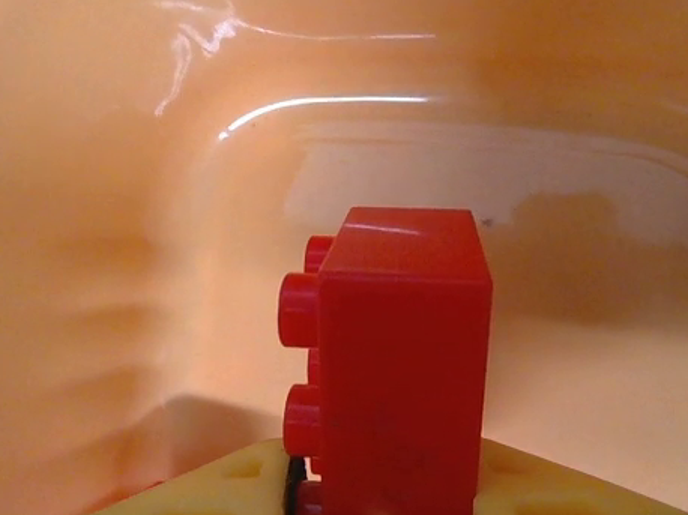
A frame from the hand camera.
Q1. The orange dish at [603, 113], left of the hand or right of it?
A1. right

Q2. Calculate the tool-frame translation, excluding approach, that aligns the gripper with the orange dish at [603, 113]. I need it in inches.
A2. right: 1.7; up: 1.9

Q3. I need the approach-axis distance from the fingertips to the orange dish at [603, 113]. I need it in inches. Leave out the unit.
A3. 1.6

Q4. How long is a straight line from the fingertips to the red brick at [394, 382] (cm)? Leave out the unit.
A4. 3.3

